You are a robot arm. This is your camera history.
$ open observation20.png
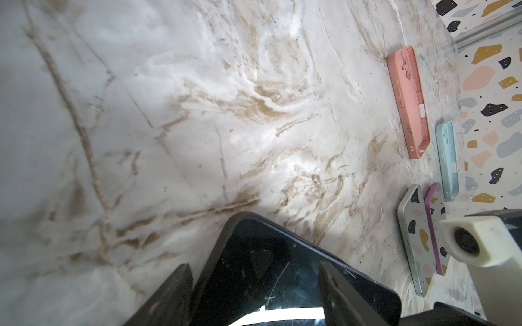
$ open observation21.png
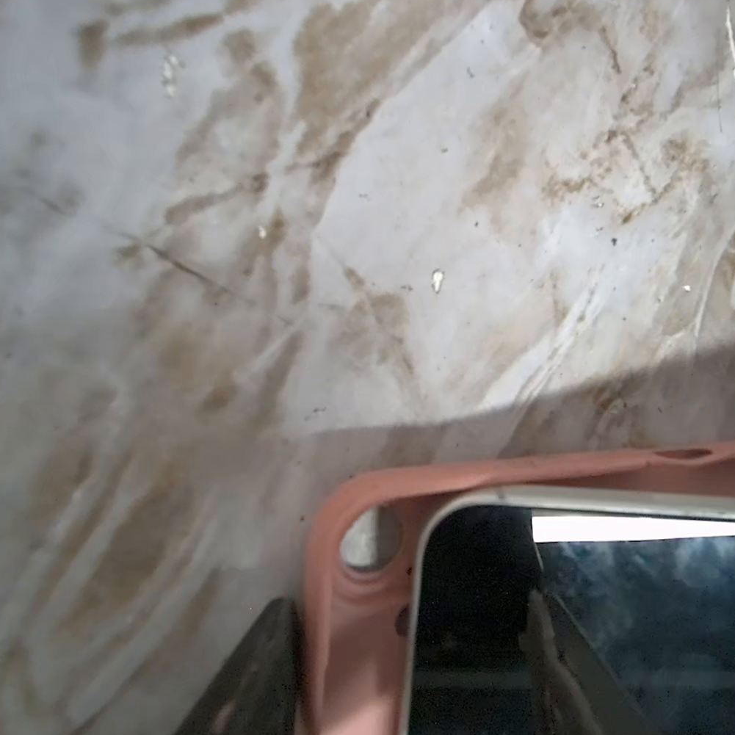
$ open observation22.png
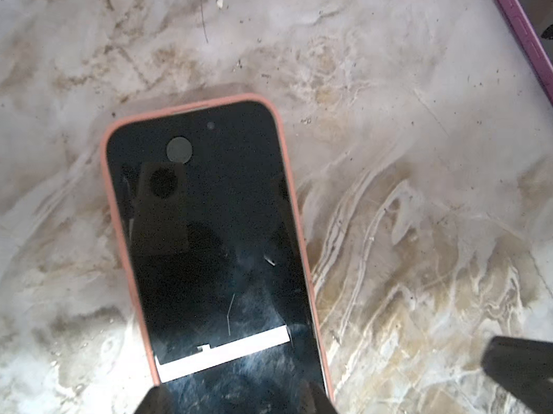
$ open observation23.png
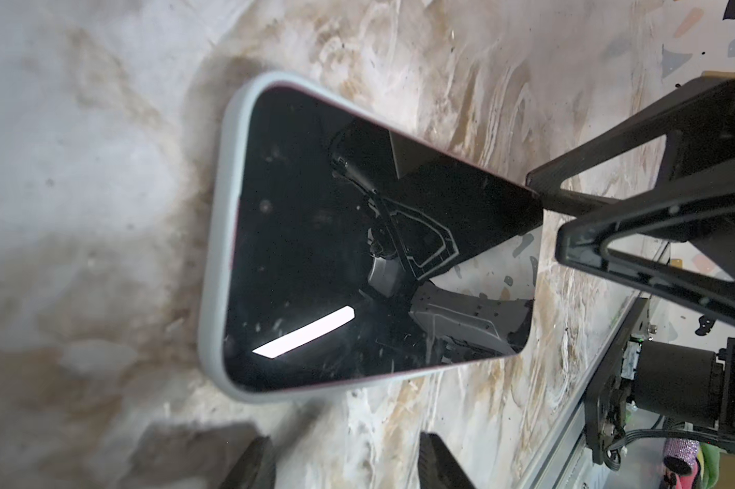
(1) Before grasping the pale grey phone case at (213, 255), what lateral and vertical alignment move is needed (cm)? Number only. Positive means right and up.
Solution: -2.9, 5.3
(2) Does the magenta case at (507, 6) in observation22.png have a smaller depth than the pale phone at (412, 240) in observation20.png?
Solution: Yes.
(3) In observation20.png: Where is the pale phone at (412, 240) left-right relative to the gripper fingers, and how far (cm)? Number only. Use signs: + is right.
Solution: 21.0
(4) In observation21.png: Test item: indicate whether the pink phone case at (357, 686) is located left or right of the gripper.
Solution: left
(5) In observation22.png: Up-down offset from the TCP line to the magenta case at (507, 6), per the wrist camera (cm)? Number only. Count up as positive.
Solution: 9.3
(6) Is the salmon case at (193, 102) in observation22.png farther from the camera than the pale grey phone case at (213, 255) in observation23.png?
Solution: Yes.
